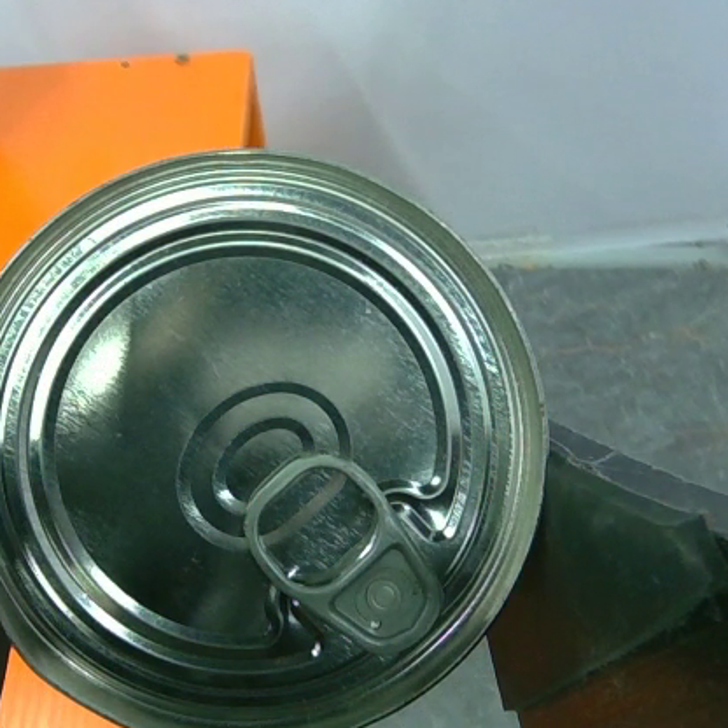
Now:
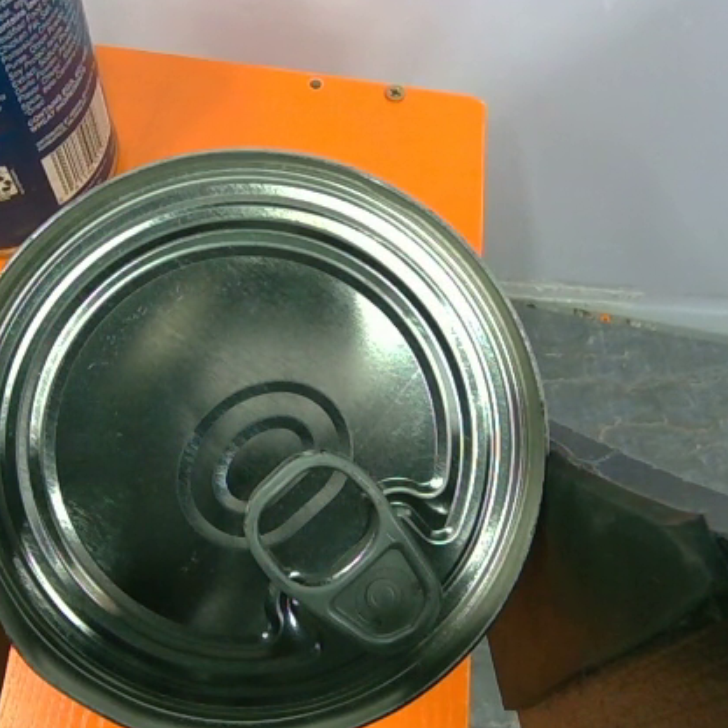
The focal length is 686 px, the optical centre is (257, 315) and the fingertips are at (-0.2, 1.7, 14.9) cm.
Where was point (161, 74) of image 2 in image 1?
[15, 78]
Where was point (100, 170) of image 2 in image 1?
out of view
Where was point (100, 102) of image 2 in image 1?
out of view
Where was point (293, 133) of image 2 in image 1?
[113, 102]
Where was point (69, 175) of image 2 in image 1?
out of view
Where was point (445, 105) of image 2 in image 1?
[221, 61]
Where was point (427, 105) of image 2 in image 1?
[208, 64]
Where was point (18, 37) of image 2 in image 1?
out of view
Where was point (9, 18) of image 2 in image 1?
out of view
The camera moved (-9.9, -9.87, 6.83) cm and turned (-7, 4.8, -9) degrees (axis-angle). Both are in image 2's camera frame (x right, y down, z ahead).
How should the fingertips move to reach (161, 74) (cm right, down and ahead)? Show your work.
Match in image 1: (15, 78)
Lens distortion: small
With the camera's turn undone = (15, 78) rotated by (7, -4.8, 9) degrees = (-16, -74)
Shift in x = -16 − 161 = -177 px
Pixels from centre = -16 − 257 = -273 px
Depth = (focal length × move right − pixels from centre × move ahead) ÷ shift = (686 × (-9.9) − (-273) × 6.83) ÷ (-177) = (-6791.4 − (-1864.59)) ÷ (-177) = -4926.81 ÷ (-177) = 27.8 cm
Right of the camera = (x − centre x) × depth ÷ focal length = (161 − 257) × 27.8 ÷ 686 = -3.9 cm
Down from the camera = (y − centre y) × depth ÷ focal length = (74 − 315) × 27.8 ÷ 686 = -9.8 cm
From the fingertips = (right, down, depth) − fingertips = (-3.9, -9.8, 27.8) − (-0.2, 1.7, 14.9) = (-3.7, -11.5, 12.9) cm
Would the fingertips close on that exact spot? no
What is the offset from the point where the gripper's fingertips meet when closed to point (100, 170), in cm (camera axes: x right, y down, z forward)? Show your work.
Match in image 1: out of view, so can't triangulate
Depth by eye ≈ 23.7 cm
Right of the camera = (x − centre x) × depth ÷ focal length = (100 − 257) × 23.7 ÷ 686 = -5.4 cm
Down from the camera = (y − centre y) × depth ÷ focal length = (170 − 315) × 23.7 ÷ 686 = -5.0 cm
From the fingertips = (right, down, depth) − fingertips = (-5.4, -5.0, 23.7) − (-0.2, 1.7, 14.9) = (-5.2, -6.7, 8.8) cm
Would the fingertips close on that exact spot? no
